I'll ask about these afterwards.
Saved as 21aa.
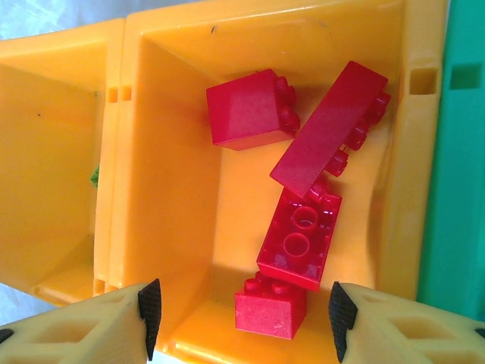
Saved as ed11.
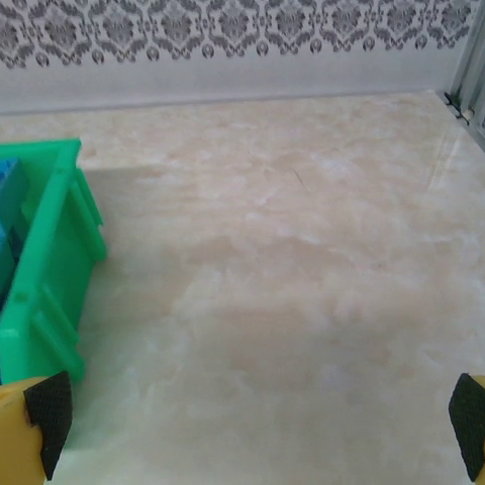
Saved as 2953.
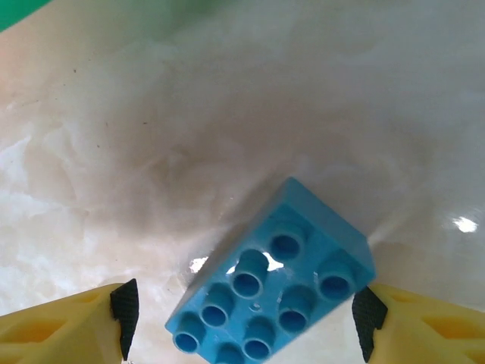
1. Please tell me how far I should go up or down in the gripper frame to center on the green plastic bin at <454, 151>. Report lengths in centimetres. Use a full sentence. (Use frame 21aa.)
The TCP, moving up or down in the tool frame to center on the green plastic bin at <454, 151>, needs to go 4.6 centimetres up.
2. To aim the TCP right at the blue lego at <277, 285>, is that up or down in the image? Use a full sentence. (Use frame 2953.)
As shown by the wrist cam, the gripper reaches the blue lego at <277, 285> in aim by moving up.
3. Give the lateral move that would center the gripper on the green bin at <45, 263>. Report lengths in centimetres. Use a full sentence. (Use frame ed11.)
To line the gripper up with the green bin at <45, 263>, it needs to move 10.0 centimetres to the left.
